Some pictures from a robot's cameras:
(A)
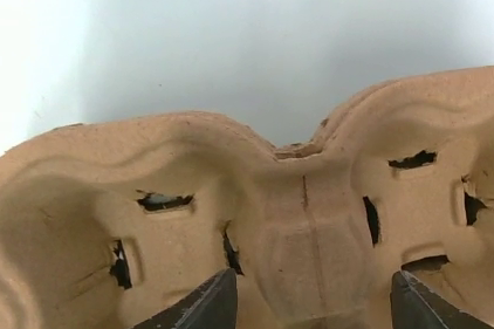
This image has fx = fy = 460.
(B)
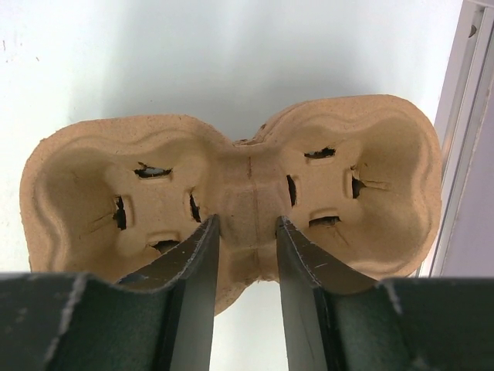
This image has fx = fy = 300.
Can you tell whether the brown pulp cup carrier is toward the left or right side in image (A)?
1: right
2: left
1
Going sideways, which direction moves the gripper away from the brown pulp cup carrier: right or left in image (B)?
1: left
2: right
2
